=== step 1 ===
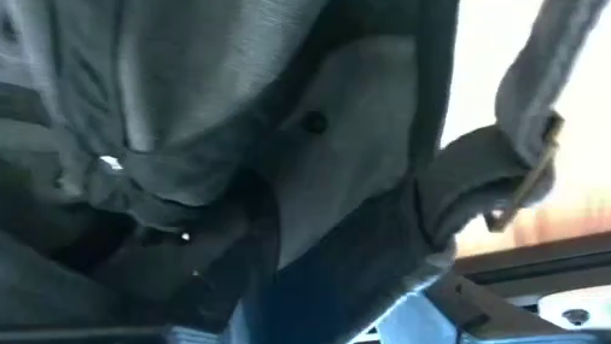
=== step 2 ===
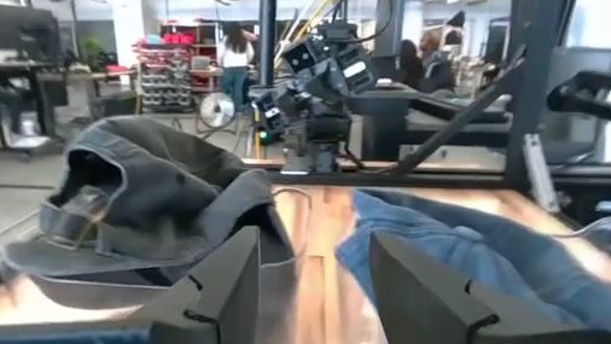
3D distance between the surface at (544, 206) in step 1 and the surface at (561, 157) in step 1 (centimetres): 2.2
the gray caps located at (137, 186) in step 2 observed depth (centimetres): 23.9
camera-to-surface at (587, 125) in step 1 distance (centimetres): 11.9
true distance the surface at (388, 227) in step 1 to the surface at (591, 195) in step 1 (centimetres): 9.0
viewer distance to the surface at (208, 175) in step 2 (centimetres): 36.2
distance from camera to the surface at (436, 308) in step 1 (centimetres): 6.8
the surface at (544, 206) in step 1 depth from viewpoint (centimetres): 14.0
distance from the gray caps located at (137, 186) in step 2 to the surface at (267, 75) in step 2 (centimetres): 85.4
